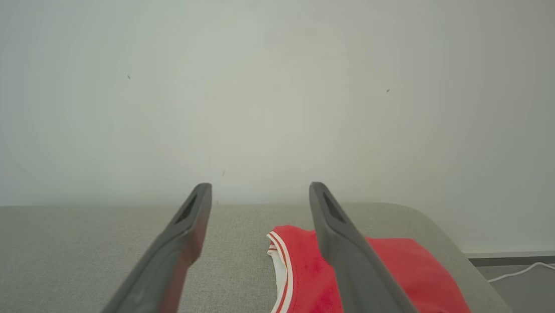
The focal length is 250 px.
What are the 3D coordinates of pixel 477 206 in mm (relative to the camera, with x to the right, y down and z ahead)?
(540, 135, 667)

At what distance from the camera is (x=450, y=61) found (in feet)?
1.673

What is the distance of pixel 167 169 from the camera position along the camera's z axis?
0.611m

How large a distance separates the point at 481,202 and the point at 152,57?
34.72 inches

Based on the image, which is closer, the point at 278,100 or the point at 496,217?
the point at 278,100

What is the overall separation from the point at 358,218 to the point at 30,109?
2.538 ft

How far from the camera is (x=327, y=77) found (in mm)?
522

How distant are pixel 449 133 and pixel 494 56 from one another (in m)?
0.174

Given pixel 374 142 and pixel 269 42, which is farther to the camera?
pixel 374 142

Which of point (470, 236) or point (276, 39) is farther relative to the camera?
point (470, 236)

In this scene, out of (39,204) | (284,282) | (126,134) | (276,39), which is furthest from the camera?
(39,204)

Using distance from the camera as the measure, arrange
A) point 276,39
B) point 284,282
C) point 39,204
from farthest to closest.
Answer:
point 39,204
point 276,39
point 284,282

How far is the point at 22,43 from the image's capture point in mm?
486

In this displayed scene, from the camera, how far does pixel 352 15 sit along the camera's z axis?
474 mm

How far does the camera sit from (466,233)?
0.708 m

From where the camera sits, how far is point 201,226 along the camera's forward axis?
9.2 centimetres

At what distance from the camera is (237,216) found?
0.446 meters

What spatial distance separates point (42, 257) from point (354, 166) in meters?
0.621

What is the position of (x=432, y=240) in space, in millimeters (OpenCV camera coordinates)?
(256, 139, 408)

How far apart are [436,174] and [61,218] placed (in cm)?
82.8

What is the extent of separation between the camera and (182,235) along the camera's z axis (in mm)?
81

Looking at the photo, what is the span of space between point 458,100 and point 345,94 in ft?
0.815

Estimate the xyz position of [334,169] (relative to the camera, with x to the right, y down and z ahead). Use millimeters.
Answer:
(141, 32, 612)
